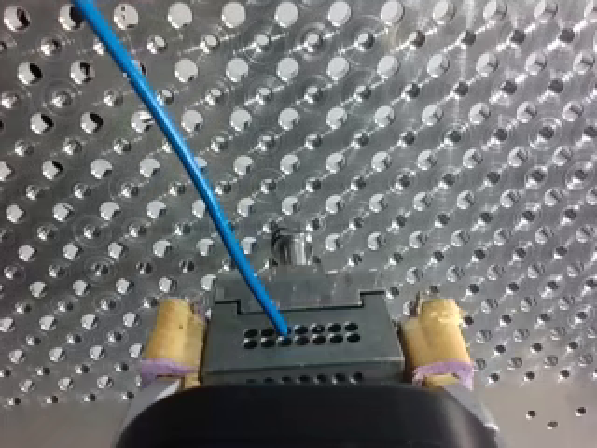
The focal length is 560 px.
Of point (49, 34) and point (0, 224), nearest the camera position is point (49, 34).
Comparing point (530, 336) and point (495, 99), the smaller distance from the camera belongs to point (495, 99).
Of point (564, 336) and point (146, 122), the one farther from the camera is point (564, 336).
